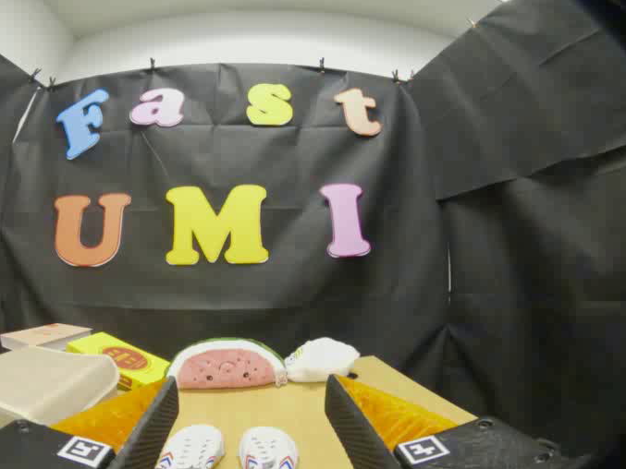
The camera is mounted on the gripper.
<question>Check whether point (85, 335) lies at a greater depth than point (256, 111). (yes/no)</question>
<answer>No.</answer>
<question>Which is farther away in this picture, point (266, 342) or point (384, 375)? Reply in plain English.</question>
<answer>Of point (266, 342) and point (384, 375), the more distant from the viewpoint is point (266, 342).</answer>
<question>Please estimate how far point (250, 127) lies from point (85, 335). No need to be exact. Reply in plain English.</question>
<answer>A string stretched from point (250, 127) to point (85, 335) would measure 1.07 m.</answer>
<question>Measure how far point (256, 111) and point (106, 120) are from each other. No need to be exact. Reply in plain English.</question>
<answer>Taking depth into account, point (256, 111) and point (106, 120) are 0.67 m apart.</answer>
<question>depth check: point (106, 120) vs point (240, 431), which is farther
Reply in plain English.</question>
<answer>Comparing point (106, 120) with point (240, 431), the object at greater depth is point (106, 120).</answer>
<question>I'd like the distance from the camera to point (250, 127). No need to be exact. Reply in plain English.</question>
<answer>From the lens, point (250, 127) is about 1.13 m away.</answer>
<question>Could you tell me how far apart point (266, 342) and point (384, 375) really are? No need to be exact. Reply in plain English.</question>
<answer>The Euclidean distance from point (266, 342) to point (384, 375) measures 0.45 m.</answer>
